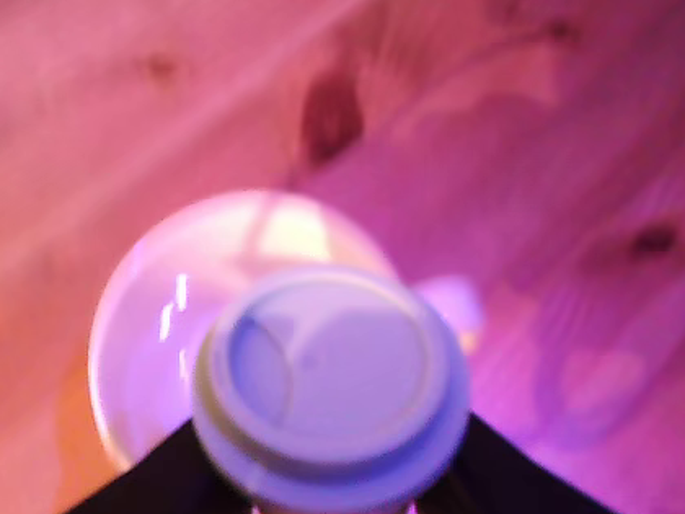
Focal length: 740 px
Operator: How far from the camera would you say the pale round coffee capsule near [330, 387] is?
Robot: Somewhere near 0.083 m.
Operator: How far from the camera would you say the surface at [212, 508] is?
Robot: Somewhere near 0.097 m.
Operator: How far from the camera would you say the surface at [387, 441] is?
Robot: Somewhere near 0.078 m.
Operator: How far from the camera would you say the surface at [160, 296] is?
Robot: Somewhere near 0.195 m.
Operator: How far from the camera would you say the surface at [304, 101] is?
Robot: Somewhere near 0.293 m.
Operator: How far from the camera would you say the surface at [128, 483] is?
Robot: Somewhere near 0.093 m.
